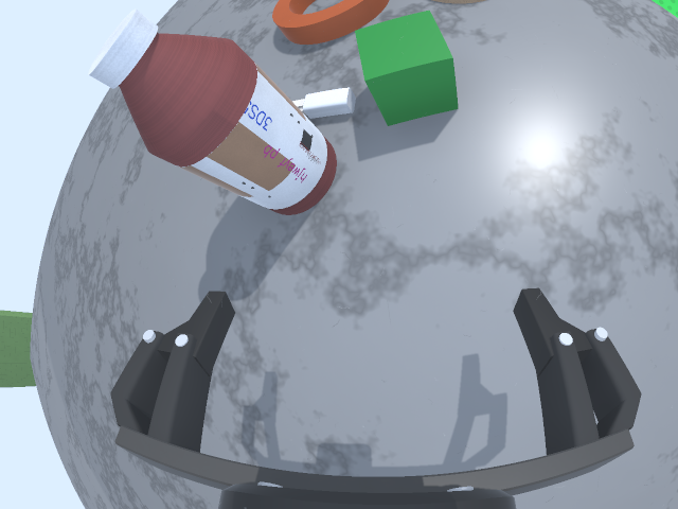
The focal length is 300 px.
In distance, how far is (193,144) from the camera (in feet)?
0.347

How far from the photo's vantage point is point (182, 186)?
0.848ft

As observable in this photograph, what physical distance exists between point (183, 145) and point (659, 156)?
0.873 ft

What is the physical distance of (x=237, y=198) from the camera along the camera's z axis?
223 mm

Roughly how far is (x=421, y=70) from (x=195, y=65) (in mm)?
108

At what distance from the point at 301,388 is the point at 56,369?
2.242ft

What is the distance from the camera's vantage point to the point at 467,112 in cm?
16.1

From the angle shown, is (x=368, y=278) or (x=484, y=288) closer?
(x=484, y=288)

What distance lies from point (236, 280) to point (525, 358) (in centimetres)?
19.5

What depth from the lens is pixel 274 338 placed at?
19.1 centimetres

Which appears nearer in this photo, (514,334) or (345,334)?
(514,334)

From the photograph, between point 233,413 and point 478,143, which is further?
point 233,413

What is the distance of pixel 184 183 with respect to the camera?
10.14 inches

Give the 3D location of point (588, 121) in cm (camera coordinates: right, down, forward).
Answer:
(15.4, -8.5, 12.7)

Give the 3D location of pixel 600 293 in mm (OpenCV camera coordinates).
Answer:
(140, 21, 116)

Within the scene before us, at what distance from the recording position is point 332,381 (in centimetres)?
17.1

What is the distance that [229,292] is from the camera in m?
0.213
